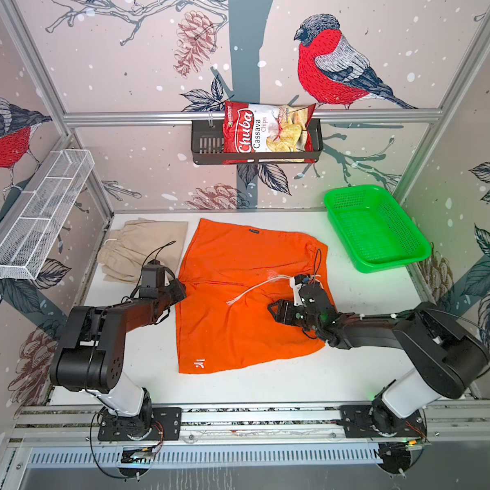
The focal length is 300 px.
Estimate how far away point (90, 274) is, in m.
1.100
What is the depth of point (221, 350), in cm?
86.8
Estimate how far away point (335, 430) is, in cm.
74.0
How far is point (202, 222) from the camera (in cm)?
118.2
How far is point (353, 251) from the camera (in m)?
0.985
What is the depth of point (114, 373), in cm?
47.6
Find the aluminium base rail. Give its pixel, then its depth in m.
(292, 433), 0.733 m
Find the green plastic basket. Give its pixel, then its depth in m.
(364, 219), 1.201 m
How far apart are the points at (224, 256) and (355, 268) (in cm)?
46.8
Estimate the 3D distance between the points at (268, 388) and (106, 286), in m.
0.619
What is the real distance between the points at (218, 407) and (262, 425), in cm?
11.9
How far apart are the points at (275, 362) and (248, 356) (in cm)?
8.1
